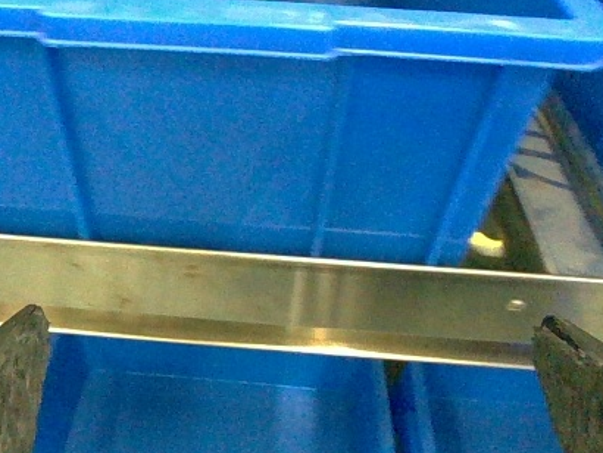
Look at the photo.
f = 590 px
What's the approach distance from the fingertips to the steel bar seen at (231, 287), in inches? About 6.6 in, forward only.
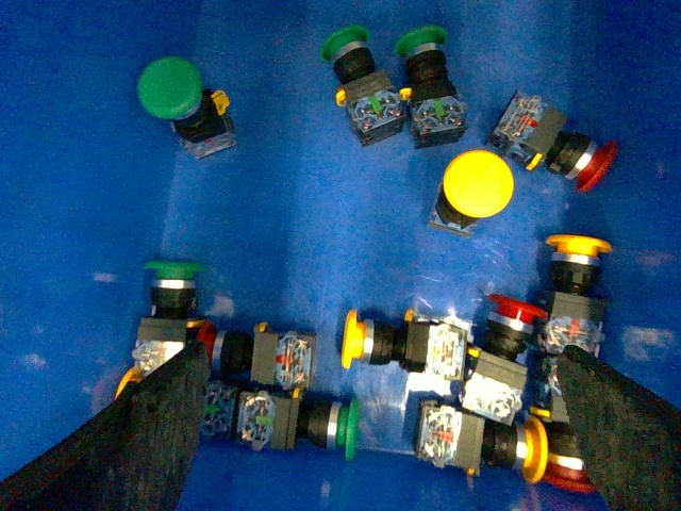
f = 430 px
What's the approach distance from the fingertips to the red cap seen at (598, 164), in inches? About 7.3 in, forward only.
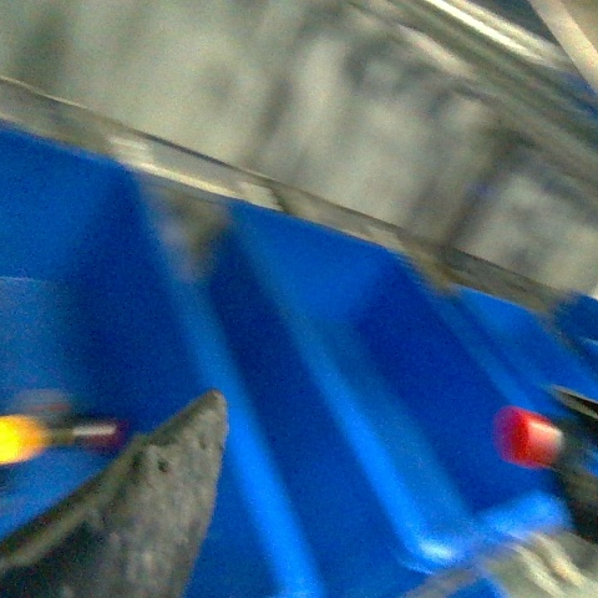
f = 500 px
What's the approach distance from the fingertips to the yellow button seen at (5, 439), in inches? About 7.0 in, forward only.
